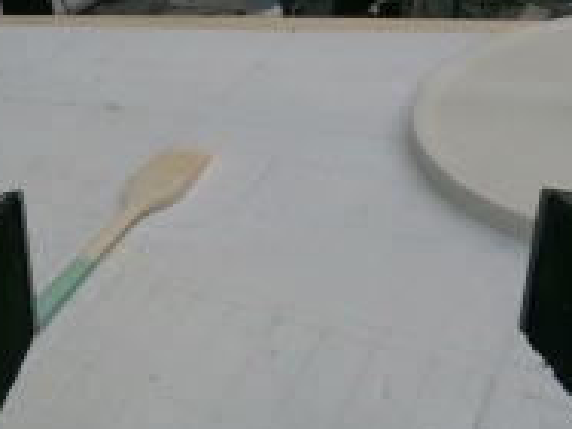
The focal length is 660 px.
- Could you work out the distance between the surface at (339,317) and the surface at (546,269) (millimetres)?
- About 153 millimeters apart.
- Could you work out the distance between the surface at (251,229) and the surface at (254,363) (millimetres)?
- About 79 millimeters apart.
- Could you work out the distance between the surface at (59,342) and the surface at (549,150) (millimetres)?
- About 222 millimeters apart.
